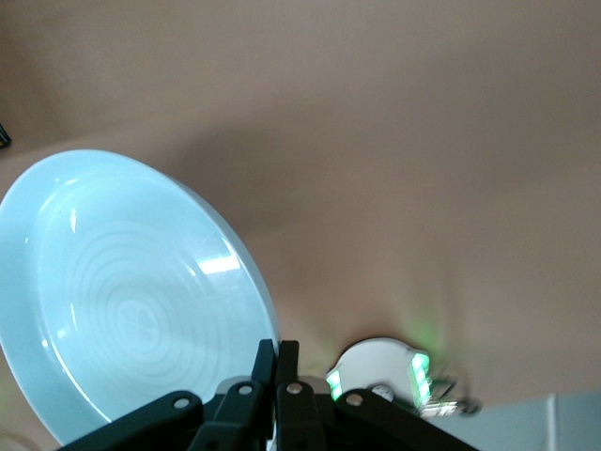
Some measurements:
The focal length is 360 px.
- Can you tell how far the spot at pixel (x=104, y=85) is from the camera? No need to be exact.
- around 46 centimetres
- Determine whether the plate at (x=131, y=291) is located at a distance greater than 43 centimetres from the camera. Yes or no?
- no
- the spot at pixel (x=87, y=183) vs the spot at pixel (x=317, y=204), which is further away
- the spot at pixel (x=317, y=204)
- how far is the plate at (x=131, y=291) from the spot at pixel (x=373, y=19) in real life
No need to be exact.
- around 40 centimetres
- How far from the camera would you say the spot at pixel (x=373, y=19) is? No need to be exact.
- around 42 centimetres
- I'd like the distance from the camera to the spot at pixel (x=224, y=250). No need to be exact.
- around 16 centimetres
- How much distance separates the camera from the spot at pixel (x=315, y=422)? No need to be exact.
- around 9 centimetres
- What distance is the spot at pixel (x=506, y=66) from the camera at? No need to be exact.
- around 44 centimetres
